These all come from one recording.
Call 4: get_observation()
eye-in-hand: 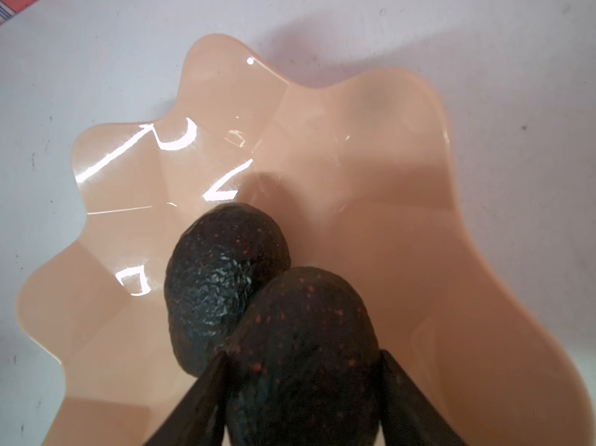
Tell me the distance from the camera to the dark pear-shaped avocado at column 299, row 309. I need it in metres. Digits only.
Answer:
0.080
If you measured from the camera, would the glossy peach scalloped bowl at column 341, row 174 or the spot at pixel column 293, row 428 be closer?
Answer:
spot at pixel column 293, row 428
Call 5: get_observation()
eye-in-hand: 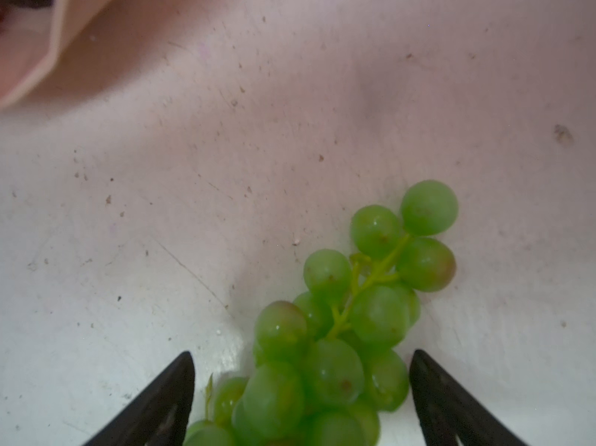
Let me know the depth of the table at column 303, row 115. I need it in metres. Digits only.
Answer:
0.106
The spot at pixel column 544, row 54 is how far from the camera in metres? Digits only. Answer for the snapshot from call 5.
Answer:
0.094
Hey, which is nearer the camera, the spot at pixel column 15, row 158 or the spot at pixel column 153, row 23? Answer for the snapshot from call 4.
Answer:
spot at pixel column 153, row 23
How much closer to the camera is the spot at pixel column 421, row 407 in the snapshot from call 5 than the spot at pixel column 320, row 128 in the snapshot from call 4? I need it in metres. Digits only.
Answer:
0.033
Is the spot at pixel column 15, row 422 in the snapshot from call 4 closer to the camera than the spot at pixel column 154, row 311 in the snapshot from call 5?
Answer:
No.
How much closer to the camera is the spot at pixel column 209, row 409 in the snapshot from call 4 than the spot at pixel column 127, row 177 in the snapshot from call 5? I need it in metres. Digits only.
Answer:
0.046
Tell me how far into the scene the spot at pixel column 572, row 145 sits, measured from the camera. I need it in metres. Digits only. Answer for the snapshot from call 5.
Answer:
0.094
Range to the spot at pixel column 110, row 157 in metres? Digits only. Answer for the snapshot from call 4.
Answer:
0.151
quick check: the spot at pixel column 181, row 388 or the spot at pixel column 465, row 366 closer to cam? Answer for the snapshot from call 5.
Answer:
spot at pixel column 181, row 388
